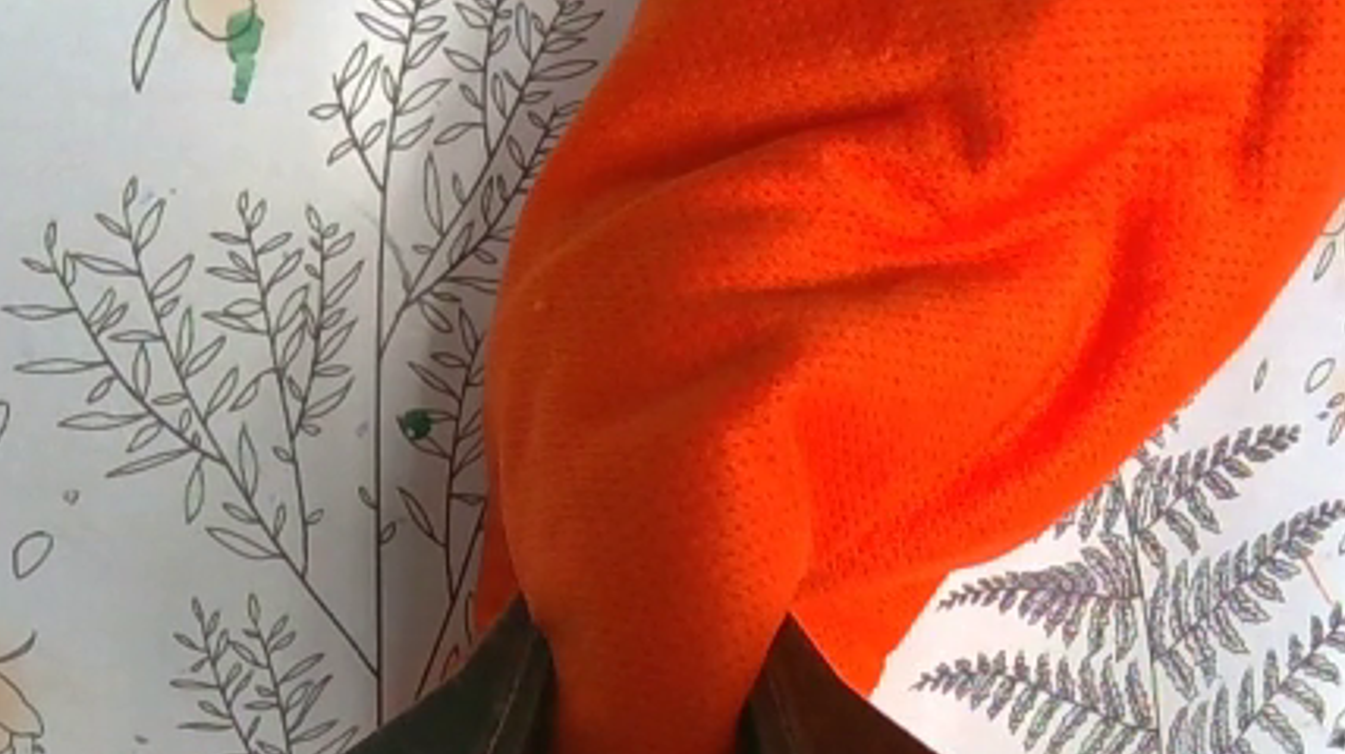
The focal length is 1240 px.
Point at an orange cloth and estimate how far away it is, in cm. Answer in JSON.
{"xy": [956, 152], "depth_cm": 12.6}
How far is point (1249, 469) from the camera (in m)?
0.199
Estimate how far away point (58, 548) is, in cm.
14.8
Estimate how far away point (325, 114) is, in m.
0.151
